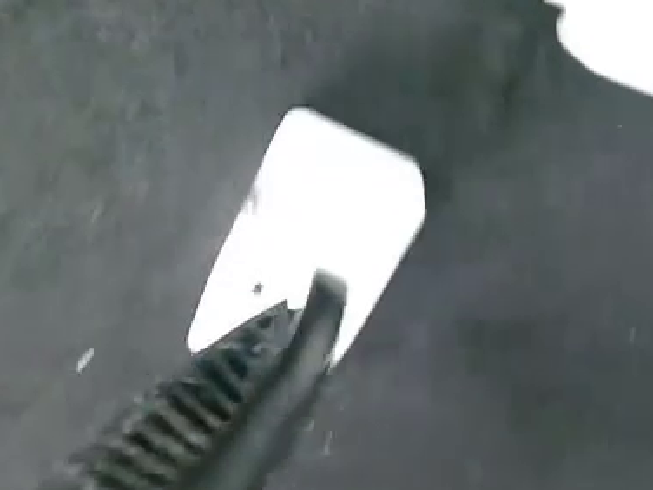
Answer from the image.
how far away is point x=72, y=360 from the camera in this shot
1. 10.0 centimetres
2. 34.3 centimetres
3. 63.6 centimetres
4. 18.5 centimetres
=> 4.
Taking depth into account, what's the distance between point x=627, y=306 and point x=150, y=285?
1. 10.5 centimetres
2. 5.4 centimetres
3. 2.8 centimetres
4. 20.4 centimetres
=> 1.
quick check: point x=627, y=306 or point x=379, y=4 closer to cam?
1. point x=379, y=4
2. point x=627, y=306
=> 1.
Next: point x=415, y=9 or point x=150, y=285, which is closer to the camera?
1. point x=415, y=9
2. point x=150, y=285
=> 1.
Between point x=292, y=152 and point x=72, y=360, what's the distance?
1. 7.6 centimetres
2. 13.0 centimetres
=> 1.
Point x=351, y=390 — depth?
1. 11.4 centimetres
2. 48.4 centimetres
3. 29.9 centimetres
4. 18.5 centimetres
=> 4.
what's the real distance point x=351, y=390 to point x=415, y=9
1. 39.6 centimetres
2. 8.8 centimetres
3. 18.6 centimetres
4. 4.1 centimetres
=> 2.
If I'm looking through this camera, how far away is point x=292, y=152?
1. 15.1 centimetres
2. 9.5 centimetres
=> 1.
